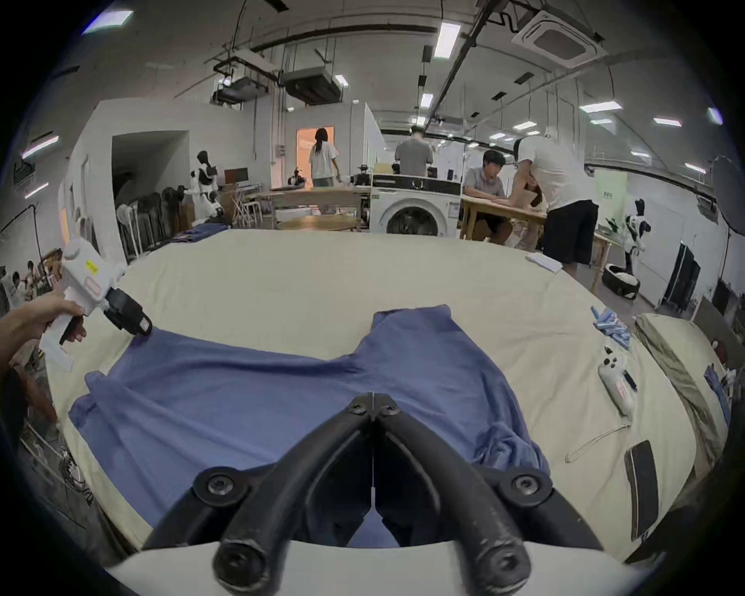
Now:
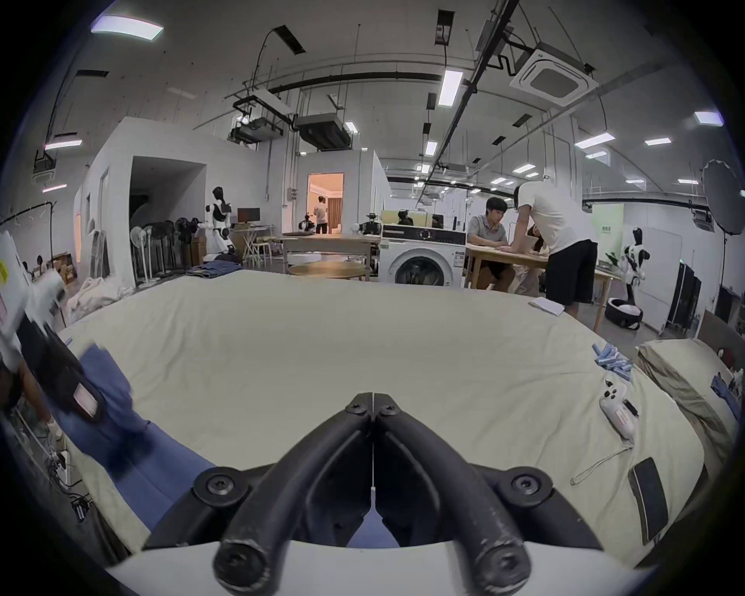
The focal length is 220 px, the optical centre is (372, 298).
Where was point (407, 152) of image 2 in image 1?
[401, 104]
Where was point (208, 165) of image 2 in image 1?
[191, 130]
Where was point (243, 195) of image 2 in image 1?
[230, 157]
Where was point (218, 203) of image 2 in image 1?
[203, 167]
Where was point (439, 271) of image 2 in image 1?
[433, 222]
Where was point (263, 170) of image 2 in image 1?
[249, 129]
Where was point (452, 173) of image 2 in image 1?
[449, 126]
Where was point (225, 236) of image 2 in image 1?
[212, 200]
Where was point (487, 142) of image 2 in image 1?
[487, 97]
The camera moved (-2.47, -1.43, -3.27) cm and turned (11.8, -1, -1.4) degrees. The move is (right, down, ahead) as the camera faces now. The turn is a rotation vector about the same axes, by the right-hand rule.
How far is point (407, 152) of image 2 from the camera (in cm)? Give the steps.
Match in image 1: (401, 104)
Lens distortion: too large to triangulate
Estimated depth ≈ 713.0 cm
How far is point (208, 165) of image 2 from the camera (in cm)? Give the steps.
Match in image 1: (191, 130)
Lens distortion: too large to triangulate
Estimated depth ≈ 344.4 cm
